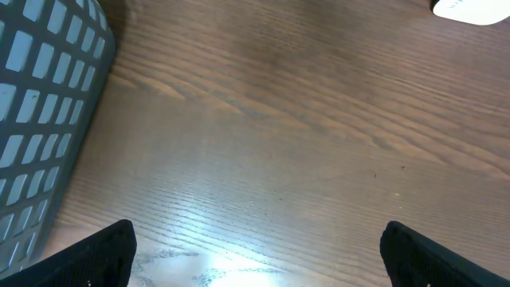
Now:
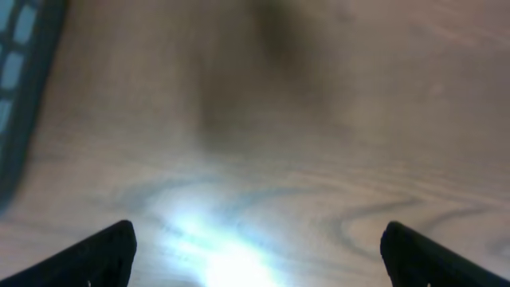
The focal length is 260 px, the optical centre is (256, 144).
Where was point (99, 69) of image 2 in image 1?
[117, 161]
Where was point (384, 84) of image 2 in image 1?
[349, 190]
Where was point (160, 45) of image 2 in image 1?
[167, 144]
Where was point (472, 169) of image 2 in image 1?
hidden
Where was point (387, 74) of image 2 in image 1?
[353, 182]
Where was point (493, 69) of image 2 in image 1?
[448, 184]
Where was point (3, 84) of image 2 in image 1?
[47, 187]
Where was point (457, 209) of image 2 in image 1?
out of view
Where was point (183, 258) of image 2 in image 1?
out of view
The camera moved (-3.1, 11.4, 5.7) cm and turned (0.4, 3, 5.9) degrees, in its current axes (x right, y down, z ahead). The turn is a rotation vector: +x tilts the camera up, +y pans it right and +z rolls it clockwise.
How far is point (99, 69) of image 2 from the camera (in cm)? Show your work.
Match in image 1: (117, 161)
Lens distortion: small
Without the rotation = (117, 161) rotated by (-0.4, -3, -5.9) degrees = (102, 179)
Shift in y = 179 − 69 = 110 px
Pixels from centre = 179 − 144 = 35 px
Depth = (focal length × move down − pixels from centre × move ahead) / shift = (260 × 11.4 − 35 × 5.7) / 110 = (2964 − 199.5) / 110 = 2764.5 / 110 = 25.1 cm
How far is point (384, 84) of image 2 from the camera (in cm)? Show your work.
Match in image 1: (349, 190)
Lens distortion: small
Without the rotation = (349, 190) rotated by (-0.4, -3, -5.9) degrees = (338, 182)
Shift in y = 182 − 84 = 98 px
Pixels from centre = 182 − 144 = 38 px
Depth = (focal length × move down − pixels from centre × move ahead) / shift = (260 × 11.4 − 38 × 5.7) / 98 = (2964 − 216.6) / 98 = 2747.4 / 98 = 28.0 cm
